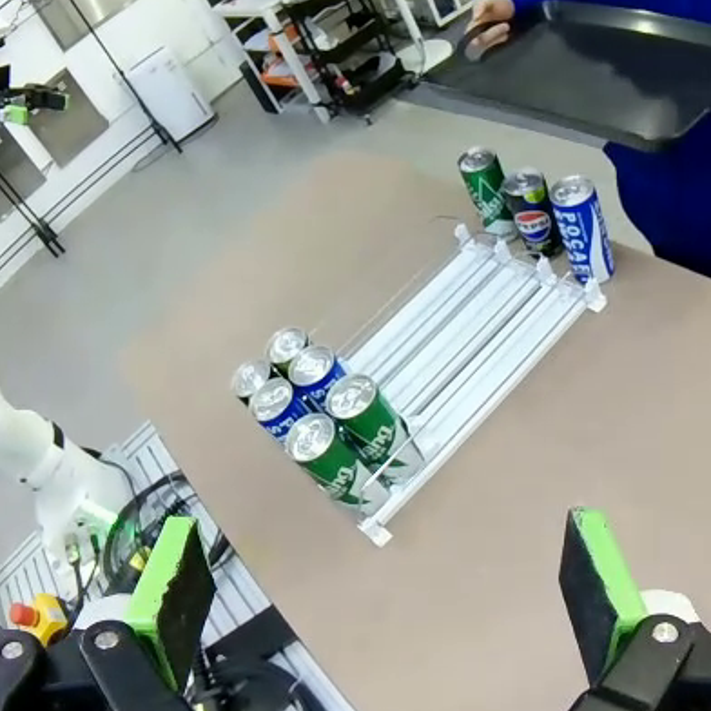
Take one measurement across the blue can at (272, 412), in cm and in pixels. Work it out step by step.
Actual size ≈ 4.6 cm
Opposite edges: (261, 424), (293, 392)
Apparent size = sqrt((293 - 261)^2 + (424 - 392)^2) = 45 px
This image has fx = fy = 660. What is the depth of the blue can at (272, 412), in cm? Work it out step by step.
Depth = focal length * actual size / apparent size = 660 * 4.6 / 45 = 67.5 cm
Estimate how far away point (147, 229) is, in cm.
345.5
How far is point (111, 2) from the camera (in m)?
3.655
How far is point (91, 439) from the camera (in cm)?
243.8
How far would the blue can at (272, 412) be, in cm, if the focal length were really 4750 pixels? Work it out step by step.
Depth = focal length * actual size / apparent size = 4750 * 4.6 / 45 = 485.6 cm
